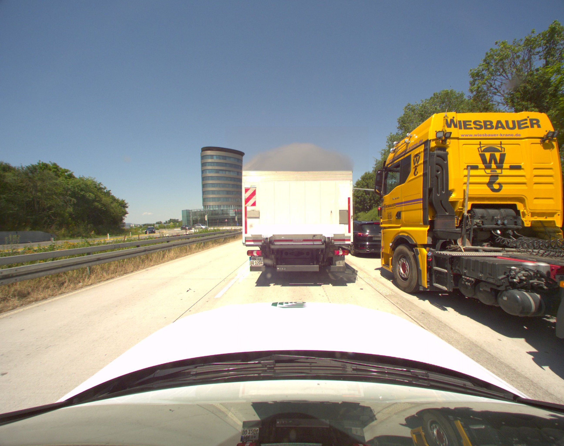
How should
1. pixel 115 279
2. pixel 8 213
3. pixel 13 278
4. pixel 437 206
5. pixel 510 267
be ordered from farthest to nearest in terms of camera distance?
pixel 8 213 → pixel 115 279 → pixel 13 278 → pixel 437 206 → pixel 510 267

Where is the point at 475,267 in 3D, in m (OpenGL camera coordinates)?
(2.78, -0.67, -3.09)

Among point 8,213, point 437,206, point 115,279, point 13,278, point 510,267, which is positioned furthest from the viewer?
point 8,213

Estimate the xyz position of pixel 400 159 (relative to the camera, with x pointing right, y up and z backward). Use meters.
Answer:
(2.71, 1.45, -4.99)

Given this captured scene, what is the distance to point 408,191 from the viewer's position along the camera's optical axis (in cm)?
453

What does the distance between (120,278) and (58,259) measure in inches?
82.1

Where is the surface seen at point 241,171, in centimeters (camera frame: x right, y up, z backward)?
(-103, 115, -487)

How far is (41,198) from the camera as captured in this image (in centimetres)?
2468

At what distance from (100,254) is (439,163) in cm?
971

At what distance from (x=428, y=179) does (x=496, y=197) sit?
1.33 m

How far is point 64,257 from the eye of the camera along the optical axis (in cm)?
599

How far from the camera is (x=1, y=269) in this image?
4378 mm

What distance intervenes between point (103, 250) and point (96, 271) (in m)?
0.64

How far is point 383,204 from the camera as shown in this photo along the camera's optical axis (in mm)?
5703

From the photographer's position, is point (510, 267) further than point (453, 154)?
No

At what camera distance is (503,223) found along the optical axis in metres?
3.85

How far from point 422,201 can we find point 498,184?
144 cm

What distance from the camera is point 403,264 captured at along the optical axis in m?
4.78

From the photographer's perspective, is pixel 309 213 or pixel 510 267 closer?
pixel 510 267

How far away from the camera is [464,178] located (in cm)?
388

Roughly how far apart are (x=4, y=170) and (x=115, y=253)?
93.3ft

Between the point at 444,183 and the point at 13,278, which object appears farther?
the point at 13,278

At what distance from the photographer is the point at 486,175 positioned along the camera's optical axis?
397 centimetres
